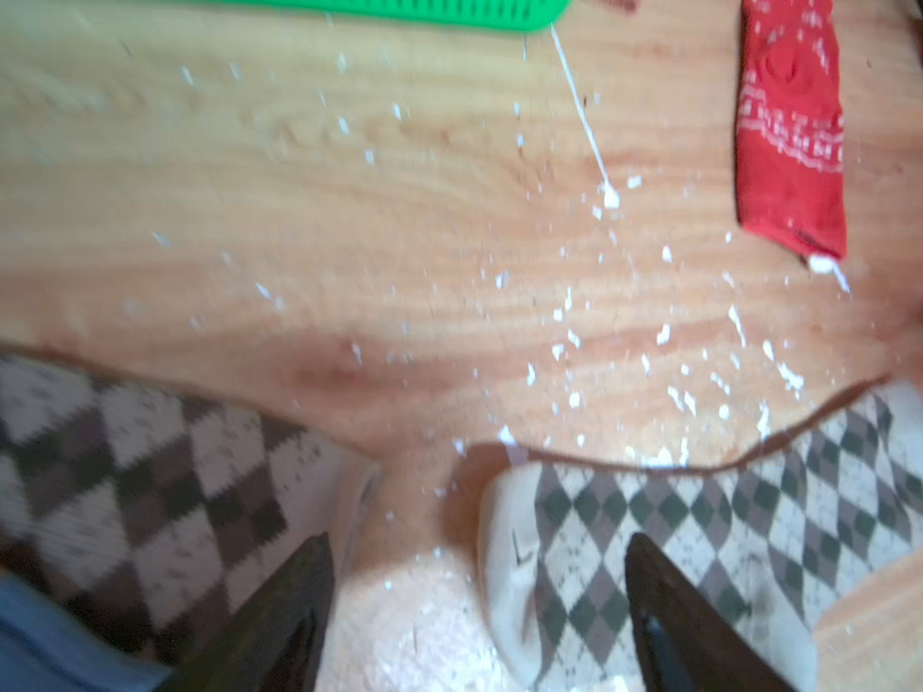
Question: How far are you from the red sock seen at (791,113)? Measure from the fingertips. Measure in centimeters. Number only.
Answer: 32.5

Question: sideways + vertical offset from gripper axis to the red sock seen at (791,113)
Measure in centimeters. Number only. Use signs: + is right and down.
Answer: 21.1, -9.5

